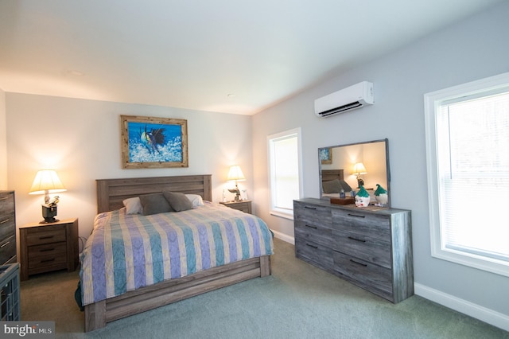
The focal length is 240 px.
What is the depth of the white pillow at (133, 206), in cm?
368.9
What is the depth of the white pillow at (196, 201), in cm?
418.9
